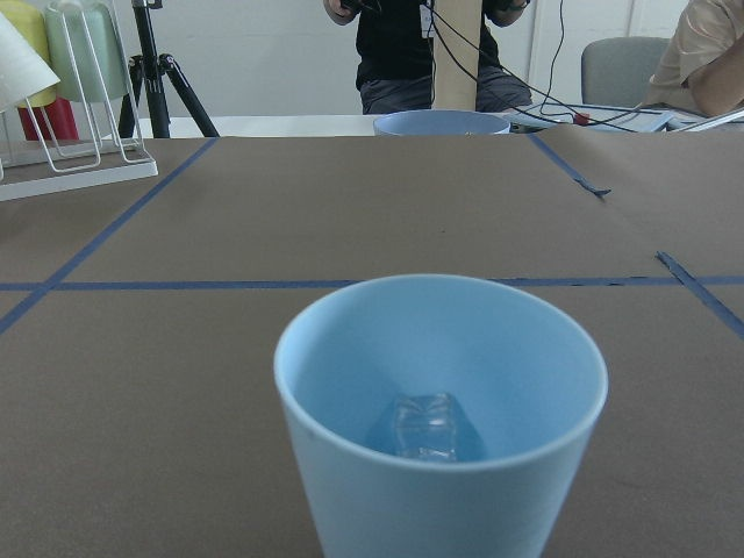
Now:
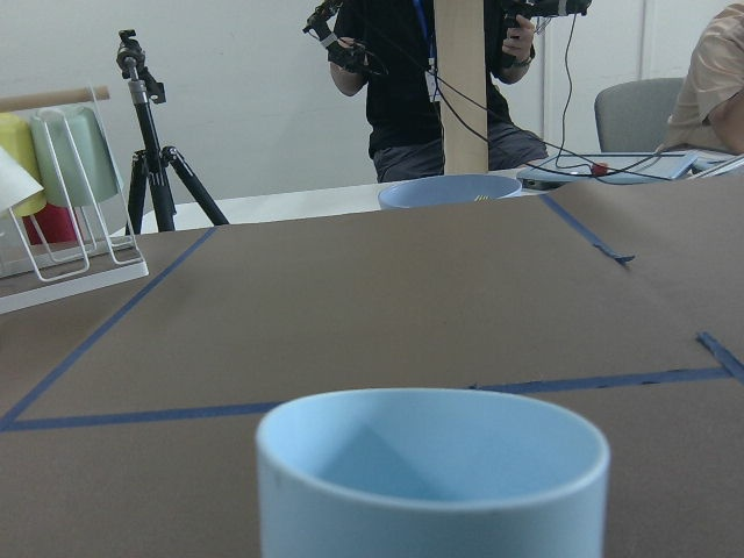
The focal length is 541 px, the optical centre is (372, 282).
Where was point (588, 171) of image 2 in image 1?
[571, 120]
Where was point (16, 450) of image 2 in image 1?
[68, 306]
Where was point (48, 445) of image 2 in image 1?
[97, 303]
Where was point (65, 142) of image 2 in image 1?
[82, 35]
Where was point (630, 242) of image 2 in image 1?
[607, 179]
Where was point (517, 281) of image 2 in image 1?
[506, 204]
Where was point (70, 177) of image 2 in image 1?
[85, 72]
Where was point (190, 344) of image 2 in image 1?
[211, 234]
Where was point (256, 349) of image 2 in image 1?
[274, 241]
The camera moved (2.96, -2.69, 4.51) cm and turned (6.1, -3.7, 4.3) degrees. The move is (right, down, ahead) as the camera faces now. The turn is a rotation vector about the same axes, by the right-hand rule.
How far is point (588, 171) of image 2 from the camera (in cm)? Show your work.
In image 1: (571, 120)
Lens distortion: small
With the camera's turn undone = (571, 120) rotated by (-6.1, 3.7, -4.3) degrees = (595, 162)
Disparity in y = 162 - 171 = -9 px, too small to triangulate
Estimated depth ~ 104.2 cm
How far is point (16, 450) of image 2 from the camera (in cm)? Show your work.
In image 1: (68, 306)
Lens distortion: small
With the camera's turn undone = (68, 306) rotated by (-6.1, 3.7, -4.3) degrees = (114, 383)
Disparity in x = 114 - 16 = 98 px
Pixels from centre = 114 - 372 = -258 px
Depth = (focal length * move right - pixels from centre * move ahead) / disparity = (541 * 2.96 - (-258) * 4.51) / 98 = (1601.36 - (-1163.58)) / 98 = 2764.94 / 98 = 28.2 cm
